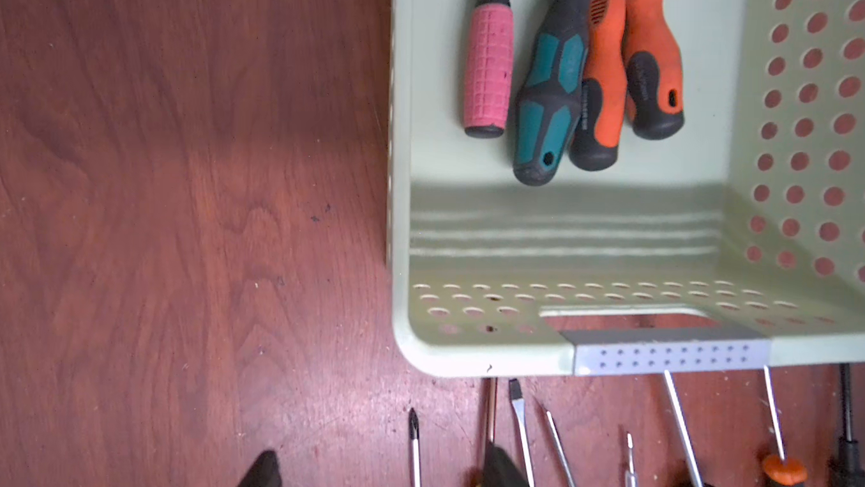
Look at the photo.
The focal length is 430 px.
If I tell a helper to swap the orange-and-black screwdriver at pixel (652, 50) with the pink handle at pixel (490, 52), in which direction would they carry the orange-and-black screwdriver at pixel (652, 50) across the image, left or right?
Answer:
Left.
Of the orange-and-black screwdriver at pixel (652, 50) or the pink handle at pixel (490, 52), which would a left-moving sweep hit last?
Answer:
The pink handle.
